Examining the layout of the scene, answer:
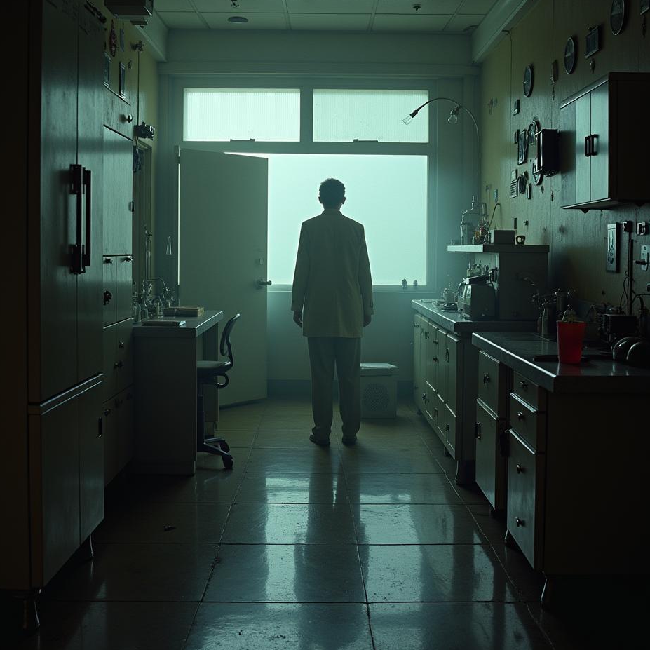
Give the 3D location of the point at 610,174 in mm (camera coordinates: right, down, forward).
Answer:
(1205, -637, 3426)

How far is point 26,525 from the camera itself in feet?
9.03

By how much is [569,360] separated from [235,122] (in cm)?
511

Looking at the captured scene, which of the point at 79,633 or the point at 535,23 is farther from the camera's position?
the point at 535,23

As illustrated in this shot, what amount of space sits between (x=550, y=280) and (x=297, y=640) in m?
3.12

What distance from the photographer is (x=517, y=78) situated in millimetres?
6027

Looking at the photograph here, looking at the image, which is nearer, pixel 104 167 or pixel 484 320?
pixel 104 167

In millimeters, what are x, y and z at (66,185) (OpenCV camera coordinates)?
(-946, -510, 2955)

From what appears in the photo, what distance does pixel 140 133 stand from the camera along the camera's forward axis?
6.13 m

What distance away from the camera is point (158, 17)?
678 cm

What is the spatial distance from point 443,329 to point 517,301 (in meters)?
0.69

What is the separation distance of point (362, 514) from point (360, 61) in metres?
4.65

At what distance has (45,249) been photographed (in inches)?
108

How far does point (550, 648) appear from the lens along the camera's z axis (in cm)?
267

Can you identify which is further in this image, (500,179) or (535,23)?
(500,179)

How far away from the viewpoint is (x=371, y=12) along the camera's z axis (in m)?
6.70

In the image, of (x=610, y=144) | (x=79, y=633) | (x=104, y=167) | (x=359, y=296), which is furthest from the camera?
(x=359, y=296)

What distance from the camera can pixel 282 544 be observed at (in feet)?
12.0

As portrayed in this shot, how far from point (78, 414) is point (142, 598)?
0.74 metres

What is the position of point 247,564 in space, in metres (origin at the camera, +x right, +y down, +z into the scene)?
(-0.33, 1.01, 3.41)

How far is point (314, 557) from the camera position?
3.50 m

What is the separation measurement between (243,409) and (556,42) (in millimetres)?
3825

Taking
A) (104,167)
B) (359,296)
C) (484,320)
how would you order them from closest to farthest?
(104,167), (484,320), (359,296)
